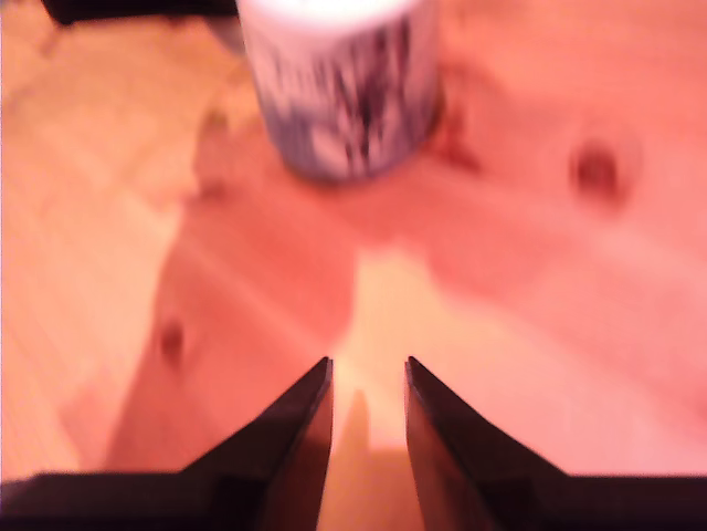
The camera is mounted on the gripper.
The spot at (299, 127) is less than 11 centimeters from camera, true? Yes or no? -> No
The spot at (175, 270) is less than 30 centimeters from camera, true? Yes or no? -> Yes
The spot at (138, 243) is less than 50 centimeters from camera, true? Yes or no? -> Yes
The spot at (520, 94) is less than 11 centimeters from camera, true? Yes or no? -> No
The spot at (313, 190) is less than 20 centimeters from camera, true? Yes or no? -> No
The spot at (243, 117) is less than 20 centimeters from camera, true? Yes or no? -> No
